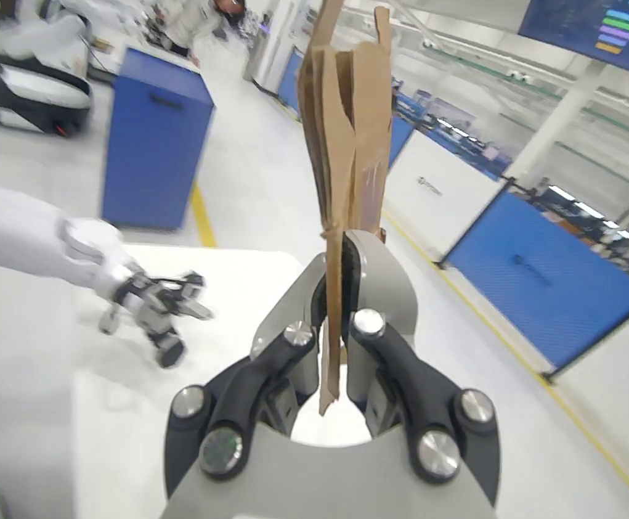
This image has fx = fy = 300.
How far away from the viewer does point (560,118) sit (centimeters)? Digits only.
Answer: 298.1
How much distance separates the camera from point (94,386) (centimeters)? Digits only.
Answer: 49.5
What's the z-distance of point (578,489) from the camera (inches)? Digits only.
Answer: 68.4
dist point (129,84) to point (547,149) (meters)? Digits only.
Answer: 3.925
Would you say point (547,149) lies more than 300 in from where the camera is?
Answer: No
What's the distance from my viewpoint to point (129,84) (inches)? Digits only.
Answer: 47.6
